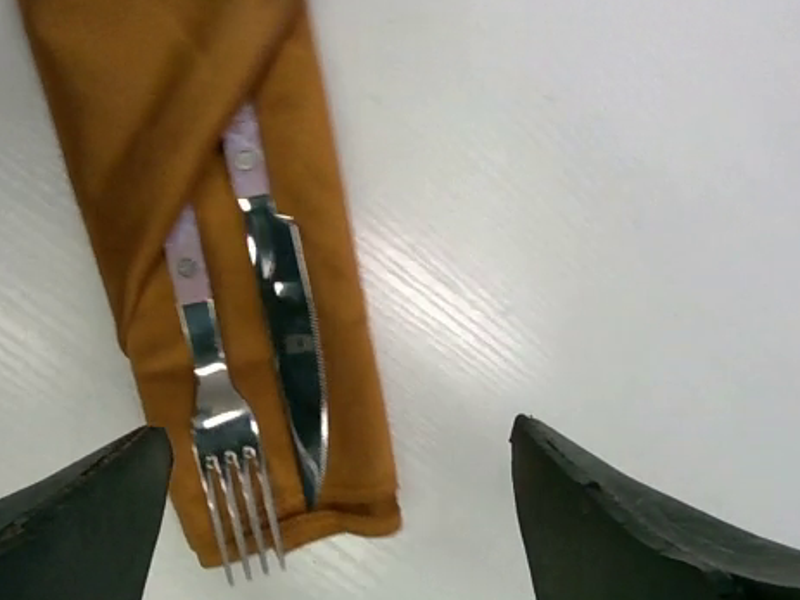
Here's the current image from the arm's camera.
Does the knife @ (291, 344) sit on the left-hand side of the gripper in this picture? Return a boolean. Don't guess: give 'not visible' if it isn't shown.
True

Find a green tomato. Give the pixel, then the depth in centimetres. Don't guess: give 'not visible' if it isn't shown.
not visible

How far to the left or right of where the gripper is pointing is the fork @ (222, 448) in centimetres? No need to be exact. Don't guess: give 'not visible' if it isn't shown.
5 cm left.

